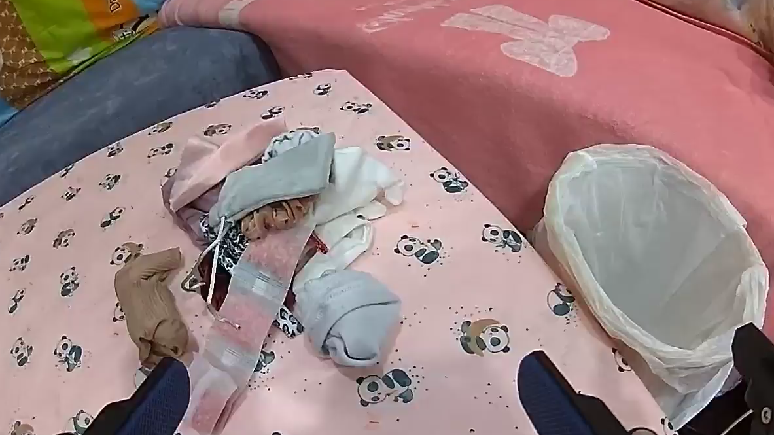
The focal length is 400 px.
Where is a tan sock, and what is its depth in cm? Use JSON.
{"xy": [153, 304], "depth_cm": 26.6}
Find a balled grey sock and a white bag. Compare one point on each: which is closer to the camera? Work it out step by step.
Balled grey sock: pixel (352, 314), depth ~ 23.8 cm
White bag: pixel (653, 265), depth ~ 40.2 cm
Comparison: 23.8 < 40.2
Answer: balled grey sock
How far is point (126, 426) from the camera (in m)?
0.074
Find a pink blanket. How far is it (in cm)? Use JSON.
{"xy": [575, 95], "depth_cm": 39.1}
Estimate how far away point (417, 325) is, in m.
0.273
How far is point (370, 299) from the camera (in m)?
0.247
